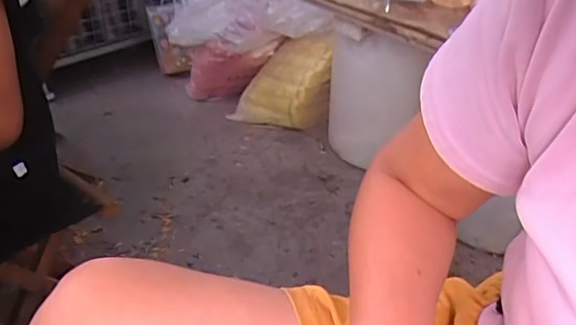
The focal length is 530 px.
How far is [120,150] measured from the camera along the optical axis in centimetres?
145.1

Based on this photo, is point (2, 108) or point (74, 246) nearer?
point (2, 108)

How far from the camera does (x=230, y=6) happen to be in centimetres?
143.8

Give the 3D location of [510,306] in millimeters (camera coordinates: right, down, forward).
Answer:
(151, 98, 356)

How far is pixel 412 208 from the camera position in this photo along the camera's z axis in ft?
1.19

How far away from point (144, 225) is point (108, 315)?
882 millimetres

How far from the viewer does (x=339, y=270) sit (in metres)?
1.18

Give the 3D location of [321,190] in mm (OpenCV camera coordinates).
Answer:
(88, 73, 1388)

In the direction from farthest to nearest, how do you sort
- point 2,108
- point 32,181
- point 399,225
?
point 32,181
point 2,108
point 399,225

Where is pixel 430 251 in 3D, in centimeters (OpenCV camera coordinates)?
(9.4, 5.9, 34.7)

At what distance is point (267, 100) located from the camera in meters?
1.51

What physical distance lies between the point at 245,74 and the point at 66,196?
0.85 meters

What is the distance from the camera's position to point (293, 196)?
1.35m

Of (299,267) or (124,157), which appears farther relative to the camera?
(124,157)

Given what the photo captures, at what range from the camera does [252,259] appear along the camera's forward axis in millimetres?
1181

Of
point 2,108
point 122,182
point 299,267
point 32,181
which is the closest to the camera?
point 2,108

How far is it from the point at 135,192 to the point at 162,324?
38.61 inches

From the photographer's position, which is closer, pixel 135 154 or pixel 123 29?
pixel 135 154

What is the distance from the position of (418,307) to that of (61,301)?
26.8cm

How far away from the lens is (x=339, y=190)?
1398mm

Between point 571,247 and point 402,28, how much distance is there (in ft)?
2.95

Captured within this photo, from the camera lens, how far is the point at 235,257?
3.890 feet

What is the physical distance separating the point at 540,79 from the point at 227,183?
1.19 m
